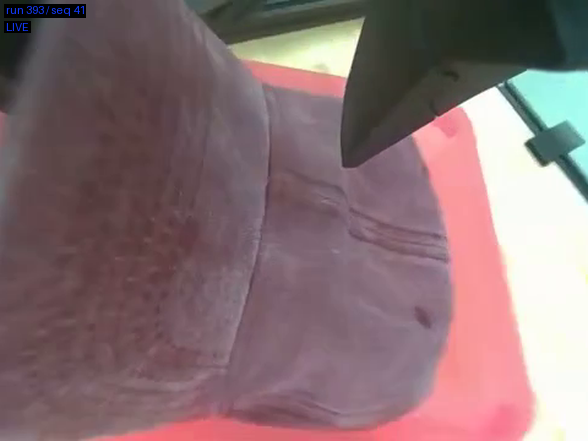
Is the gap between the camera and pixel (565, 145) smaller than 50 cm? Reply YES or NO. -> YES
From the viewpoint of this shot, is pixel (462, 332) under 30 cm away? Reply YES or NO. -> YES
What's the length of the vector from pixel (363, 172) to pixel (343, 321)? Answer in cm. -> Roughly 5.8 cm
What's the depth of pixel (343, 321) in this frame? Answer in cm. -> Roughly 14.1 cm
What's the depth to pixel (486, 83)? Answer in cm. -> Roughly 6.2 cm
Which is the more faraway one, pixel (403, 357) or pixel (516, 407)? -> Pixel (516, 407)
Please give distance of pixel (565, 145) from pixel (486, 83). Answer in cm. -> Roughly 35.0 cm
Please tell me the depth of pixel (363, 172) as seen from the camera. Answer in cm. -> Roughly 15.7 cm
